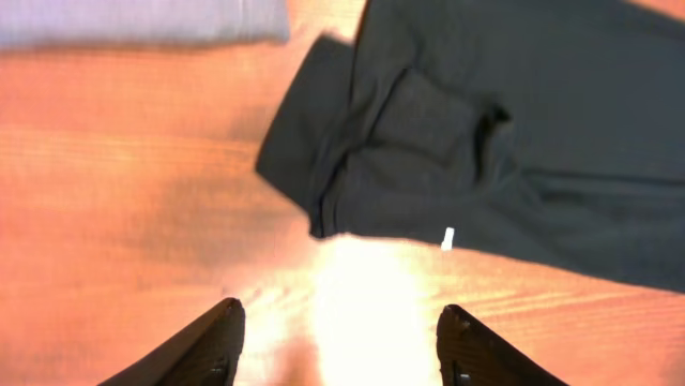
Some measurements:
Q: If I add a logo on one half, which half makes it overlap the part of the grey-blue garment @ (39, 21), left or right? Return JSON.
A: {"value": "left"}
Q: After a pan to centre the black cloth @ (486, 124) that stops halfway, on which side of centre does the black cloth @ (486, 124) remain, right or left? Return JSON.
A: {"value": "right"}
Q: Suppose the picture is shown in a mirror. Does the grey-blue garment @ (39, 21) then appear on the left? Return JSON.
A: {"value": "no"}
